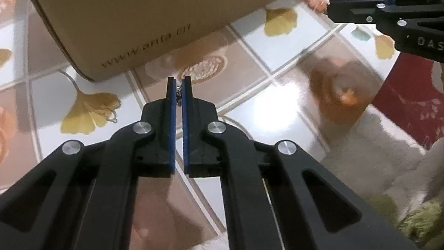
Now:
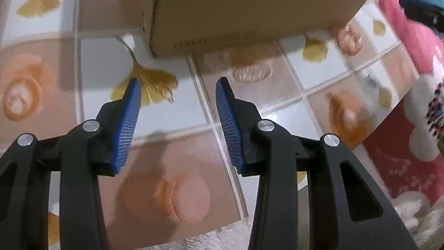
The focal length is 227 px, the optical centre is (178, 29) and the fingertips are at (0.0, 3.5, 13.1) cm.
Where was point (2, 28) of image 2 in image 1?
out of view
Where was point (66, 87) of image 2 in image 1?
[24, 129]
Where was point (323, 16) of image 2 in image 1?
out of view
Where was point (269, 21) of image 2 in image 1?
[196, 9]
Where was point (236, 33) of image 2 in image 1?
[168, 34]
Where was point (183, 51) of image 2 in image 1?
[120, 68]
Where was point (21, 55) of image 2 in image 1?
out of view
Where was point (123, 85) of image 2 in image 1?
[70, 116]
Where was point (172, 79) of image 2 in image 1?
[114, 99]
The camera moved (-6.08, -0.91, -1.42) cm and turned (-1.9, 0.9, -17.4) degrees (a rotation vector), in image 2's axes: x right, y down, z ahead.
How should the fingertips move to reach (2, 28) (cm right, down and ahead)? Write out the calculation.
In image 1: out of view, so can't triangulate
Depth by eye ≈ 18.0 cm
Right of the camera ≈ -18.0 cm
Down from the camera ≈ -0.1 cm
From the fingertips = (right, down, depth) - fingertips = (-18.0, -0.1, 18.0) - (0.0, 3.5, 13.1) = (-18.0, -3.6, 4.9) cm
Is that point where the fingertips would close? no
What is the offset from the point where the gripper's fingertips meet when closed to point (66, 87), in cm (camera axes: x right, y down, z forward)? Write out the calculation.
In image 1: (24, 129)
Lens distortion: too large to triangulate
Depth by eye ≈ 15.6 cm
Right of the camera ≈ -8.7 cm
Down from the camera ≈ 4.5 cm
From the fingertips = (right, down, depth) - fingertips = (-8.7, 4.5, 15.6) - (0.0, 3.5, 13.1) = (-8.7, 1.0, 2.5) cm
Is that point where the fingertips would close? no
